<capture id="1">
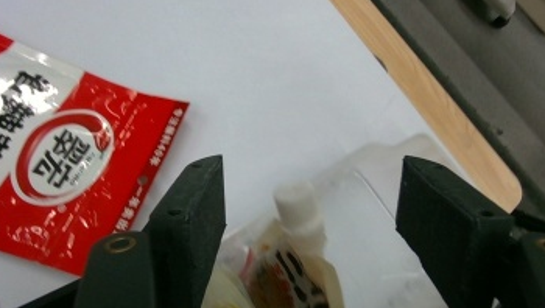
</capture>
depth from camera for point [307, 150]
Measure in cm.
About 33.8 centimeters.
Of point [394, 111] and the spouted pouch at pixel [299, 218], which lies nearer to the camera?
The spouted pouch at pixel [299, 218].
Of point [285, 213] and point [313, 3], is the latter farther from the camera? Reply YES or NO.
YES.
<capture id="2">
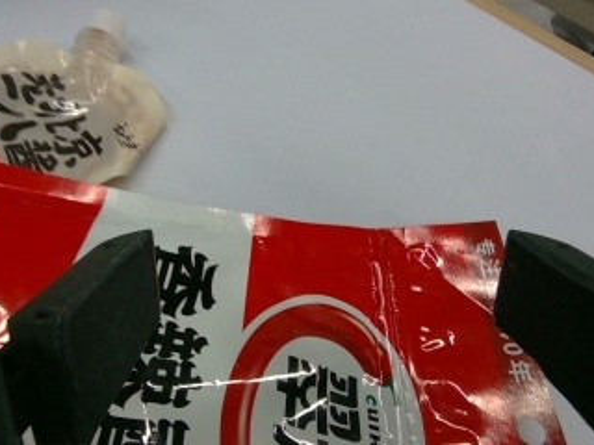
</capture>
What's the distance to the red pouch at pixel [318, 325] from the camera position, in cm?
About 14.4 centimeters.
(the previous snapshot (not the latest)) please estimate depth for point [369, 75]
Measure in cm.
About 40.0 centimeters.
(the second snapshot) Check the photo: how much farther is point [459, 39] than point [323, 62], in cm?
About 5.5 centimeters.
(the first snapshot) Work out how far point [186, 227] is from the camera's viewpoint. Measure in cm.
About 6.9 centimeters.
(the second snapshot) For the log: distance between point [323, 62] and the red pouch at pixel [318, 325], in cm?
About 16.9 centimeters.
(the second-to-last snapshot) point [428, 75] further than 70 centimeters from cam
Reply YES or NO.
NO.
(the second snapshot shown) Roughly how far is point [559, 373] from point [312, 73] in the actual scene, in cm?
About 20.1 centimeters.
